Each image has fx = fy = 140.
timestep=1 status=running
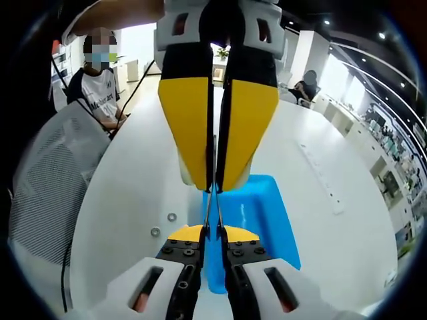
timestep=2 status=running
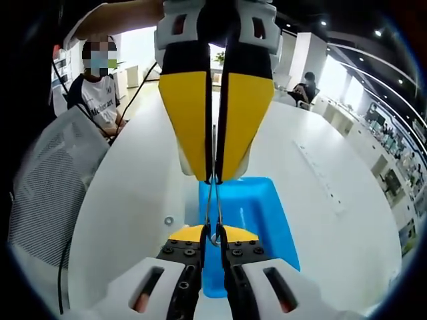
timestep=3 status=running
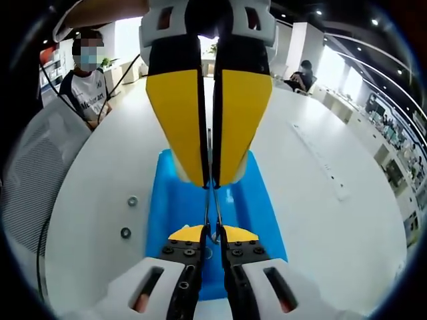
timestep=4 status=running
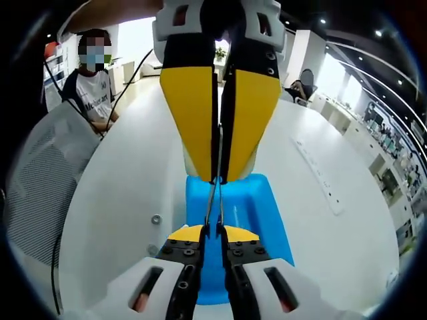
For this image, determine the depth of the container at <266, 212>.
Around 0.192 meters

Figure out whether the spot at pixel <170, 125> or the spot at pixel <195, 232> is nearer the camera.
The spot at pixel <195, 232>

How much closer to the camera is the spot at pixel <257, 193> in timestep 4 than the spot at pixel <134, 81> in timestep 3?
2.871 meters

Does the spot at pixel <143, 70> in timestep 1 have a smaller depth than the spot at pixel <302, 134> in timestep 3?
No

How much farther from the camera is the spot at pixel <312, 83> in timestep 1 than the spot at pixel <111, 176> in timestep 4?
1.381 meters

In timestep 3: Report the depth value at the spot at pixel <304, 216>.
Around 0.179 meters

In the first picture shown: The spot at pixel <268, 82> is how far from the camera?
Around 0.051 meters

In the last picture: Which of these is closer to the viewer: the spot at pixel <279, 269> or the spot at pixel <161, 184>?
The spot at pixel <279, 269>

